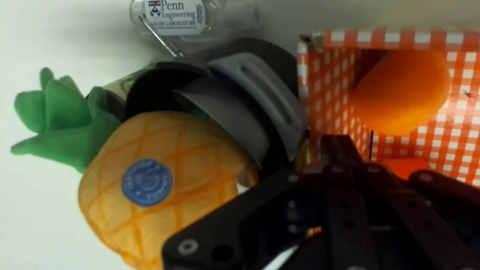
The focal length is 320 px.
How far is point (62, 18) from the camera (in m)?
0.26
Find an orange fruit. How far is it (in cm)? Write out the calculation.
Position in the image: (401, 92)
Endpoints: (377, 63), (431, 117)
Apparent size = √((431 - 377)² + (117 - 63)²) = 76 px
Actual size ≈ 4.5 cm
Distance from the camera = focal length × actual size / apparent size = 320 × 4.5 / 76 = 18.9 cm
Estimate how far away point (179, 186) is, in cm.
13.4
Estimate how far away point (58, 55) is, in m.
0.28
